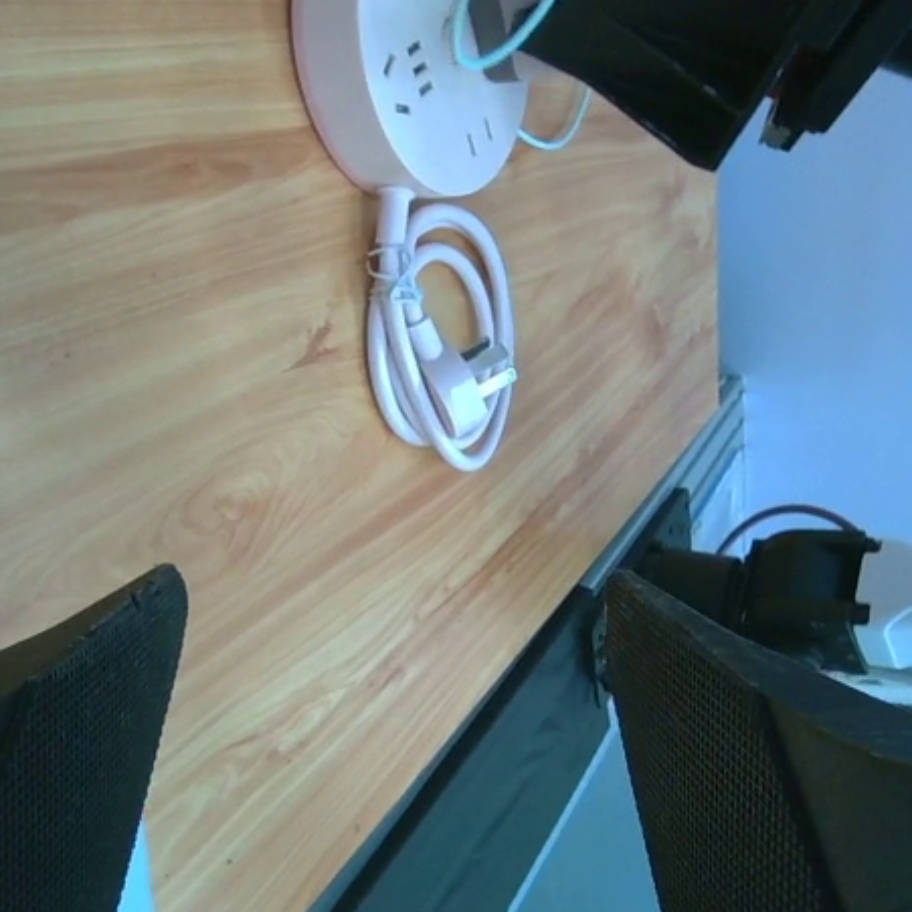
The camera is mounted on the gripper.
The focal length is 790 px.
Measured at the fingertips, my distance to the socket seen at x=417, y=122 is 17.9 cm.
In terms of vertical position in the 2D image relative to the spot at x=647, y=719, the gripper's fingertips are further up.
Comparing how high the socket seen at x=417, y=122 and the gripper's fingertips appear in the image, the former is higher.
